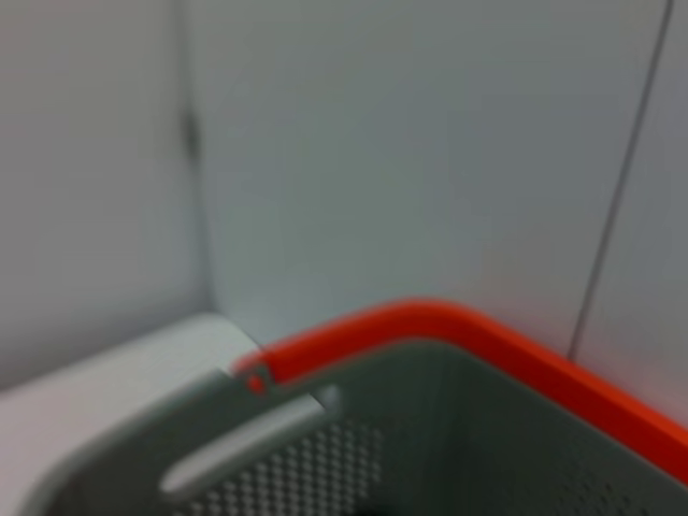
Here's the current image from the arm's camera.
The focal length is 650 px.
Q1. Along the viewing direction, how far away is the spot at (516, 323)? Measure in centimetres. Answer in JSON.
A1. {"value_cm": 37.4}

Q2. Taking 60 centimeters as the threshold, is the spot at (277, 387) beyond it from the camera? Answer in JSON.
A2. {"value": false}

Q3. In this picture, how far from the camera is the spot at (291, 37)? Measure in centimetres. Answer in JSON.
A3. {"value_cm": 46.2}

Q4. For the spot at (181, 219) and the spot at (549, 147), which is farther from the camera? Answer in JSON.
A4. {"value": "spot at (181, 219)"}

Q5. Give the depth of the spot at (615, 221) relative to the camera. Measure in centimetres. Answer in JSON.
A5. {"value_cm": 30.5}

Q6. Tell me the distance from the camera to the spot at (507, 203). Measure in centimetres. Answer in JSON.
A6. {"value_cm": 35.0}

